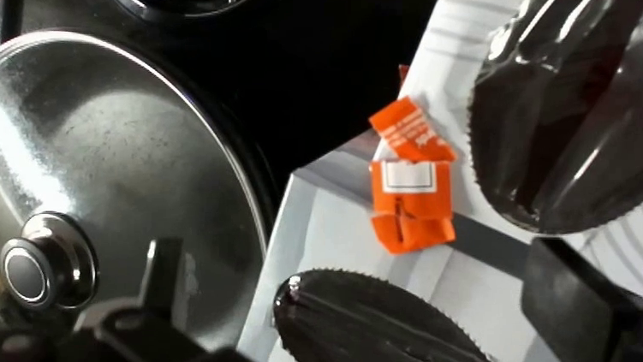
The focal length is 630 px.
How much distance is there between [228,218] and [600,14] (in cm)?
22.6

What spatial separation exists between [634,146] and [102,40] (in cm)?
25.4

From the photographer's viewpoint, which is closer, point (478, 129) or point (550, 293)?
point (550, 293)

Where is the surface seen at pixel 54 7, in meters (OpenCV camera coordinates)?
(-0.194, -0.127, 0.442)

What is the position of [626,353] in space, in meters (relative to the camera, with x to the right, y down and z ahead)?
(0.048, 0.028, 0.106)

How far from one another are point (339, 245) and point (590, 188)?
0.089 metres

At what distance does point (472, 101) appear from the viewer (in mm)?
222

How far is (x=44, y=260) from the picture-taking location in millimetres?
330

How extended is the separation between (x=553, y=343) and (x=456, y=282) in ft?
0.248

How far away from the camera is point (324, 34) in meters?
0.373

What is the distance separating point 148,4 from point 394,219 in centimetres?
25.6

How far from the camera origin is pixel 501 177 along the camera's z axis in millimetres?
223

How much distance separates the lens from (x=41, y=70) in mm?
386

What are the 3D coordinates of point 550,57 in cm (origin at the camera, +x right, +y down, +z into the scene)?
(7.1, -3.9, 21.0)

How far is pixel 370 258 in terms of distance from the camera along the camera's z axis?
243 millimetres

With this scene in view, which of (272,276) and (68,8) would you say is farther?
(68,8)

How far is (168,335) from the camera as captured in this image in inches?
4.33

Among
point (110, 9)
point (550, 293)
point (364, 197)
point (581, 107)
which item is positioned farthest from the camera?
point (110, 9)

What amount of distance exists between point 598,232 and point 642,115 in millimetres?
39

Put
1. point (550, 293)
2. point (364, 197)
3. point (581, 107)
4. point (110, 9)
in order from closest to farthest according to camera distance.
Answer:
1. point (550, 293)
2. point (581, 107)
3. point (364, 197)
4. point (110, 9)

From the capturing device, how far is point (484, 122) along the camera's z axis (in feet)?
0.727

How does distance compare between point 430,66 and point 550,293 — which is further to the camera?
point 430,66

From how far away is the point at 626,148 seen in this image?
0.207 meters
